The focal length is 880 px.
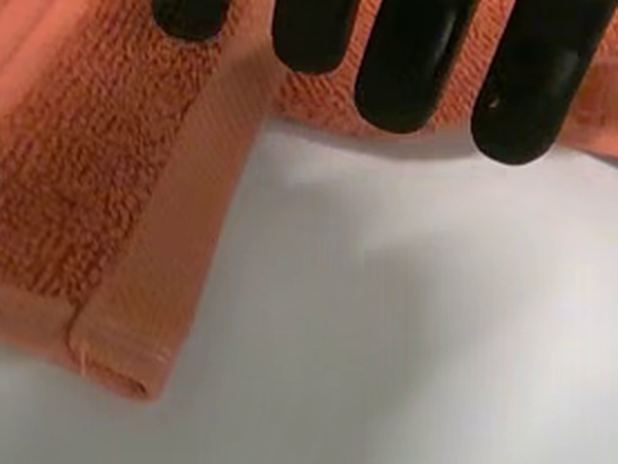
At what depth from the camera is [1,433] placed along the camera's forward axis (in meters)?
0.117

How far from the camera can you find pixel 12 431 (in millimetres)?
118

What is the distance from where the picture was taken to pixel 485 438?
0.170m

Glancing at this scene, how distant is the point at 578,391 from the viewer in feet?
0.639

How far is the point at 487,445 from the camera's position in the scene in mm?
169

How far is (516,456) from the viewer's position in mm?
171
